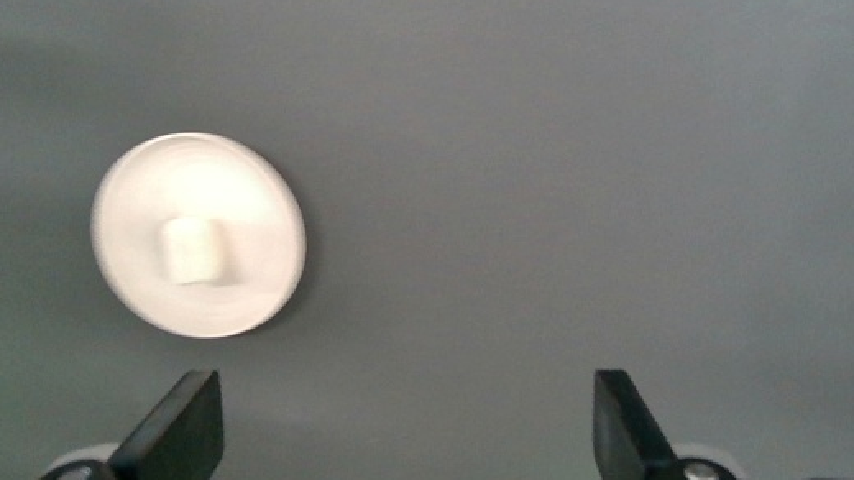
- Which object is larger in real-world size, the bun or the plate seen at 247,290?
= plate
- Please say which way the bun must be moved horizontally for it to be centred in this photo.
= right
- Using the wrist camera's axes, express the position of the plate seen at 247,290 relative to the bun seen at 192,250 as left/right, up/down and forward/back distances. I need it in millimetres.
= right: 43, then down: 41, then forward: 24
